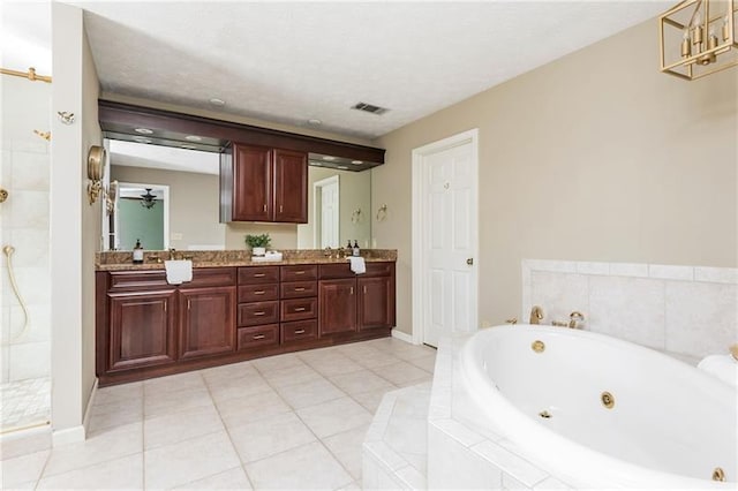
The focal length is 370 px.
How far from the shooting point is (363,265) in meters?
3.97

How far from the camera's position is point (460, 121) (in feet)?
11.1

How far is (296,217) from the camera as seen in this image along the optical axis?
395 centimetres

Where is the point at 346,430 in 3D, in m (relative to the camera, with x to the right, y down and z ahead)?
(-0.13, 1.04, 2.11)

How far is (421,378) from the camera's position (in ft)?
9.53

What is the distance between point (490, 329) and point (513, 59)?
187 cm

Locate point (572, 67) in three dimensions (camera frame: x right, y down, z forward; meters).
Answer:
(1.38, -1.21, 2.53)

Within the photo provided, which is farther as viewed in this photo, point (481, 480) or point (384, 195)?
point (384, 195)

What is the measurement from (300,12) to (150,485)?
247 centimetres

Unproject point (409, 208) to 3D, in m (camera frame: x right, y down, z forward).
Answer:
(0.44, -0.40, 4.00)

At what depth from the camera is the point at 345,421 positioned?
2215 mm

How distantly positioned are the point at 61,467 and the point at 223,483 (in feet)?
2.72

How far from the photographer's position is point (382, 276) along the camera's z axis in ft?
13.7

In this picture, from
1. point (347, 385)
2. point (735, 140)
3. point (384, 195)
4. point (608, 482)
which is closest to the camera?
point (608, 482)

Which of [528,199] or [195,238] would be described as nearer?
[528,199]

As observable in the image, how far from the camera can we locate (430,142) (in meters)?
3.73

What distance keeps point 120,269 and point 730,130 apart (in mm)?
3826

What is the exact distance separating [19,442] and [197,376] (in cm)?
113

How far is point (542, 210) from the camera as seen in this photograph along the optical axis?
8.91 ft

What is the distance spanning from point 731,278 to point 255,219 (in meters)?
3.49

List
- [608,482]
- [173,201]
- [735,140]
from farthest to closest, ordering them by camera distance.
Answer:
[173,201]
[735,140]
[608,482]

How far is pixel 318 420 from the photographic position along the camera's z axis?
2229mm

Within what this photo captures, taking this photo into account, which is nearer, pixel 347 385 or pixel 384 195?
pixel 347 385
